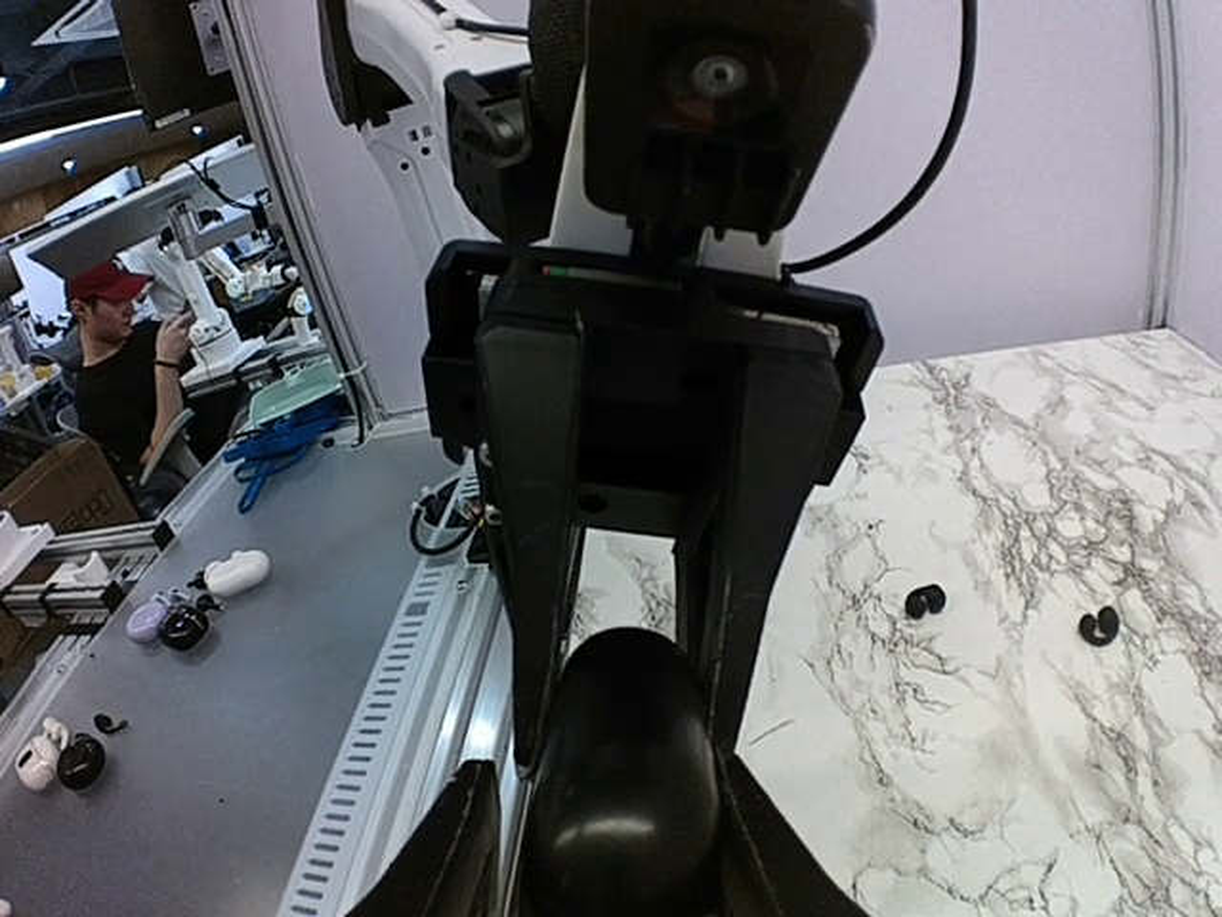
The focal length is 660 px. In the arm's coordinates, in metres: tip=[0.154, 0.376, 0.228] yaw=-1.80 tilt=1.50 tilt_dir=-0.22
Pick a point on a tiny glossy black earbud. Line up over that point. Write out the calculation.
Tiny glossy black earbud: pixel (1100, 629)
Where the gripper would land: (602, 787)
Error right in the image: about 0.267 m
Error up in the image: about 0.153 m
Image right, in the arm's axes = (cos(yaw), sin(yaw)) = (cos(-1.80), sin(-1.80)) = (-0.227, -0.974)
Image up, in the arm's axes = (-sin(yaw), cos(yaw)) = (0.974, -0.227)
Move = error right * image right + error up * image up = 0.267 * (-0.227, -0.974) + 0.153 * (0.974, -0.227) = (0.088, -0.295) m
New position = tip + move = (0.154, 0.376) + (0.088, -0.295) = (0.242, 0.081) m
Distance to move = sqrt(0.088^2 + (-0.295)^2) = 0.308 m
Lined up to begin with (within 0.02 m)? 0.308 >= 0.02, so no
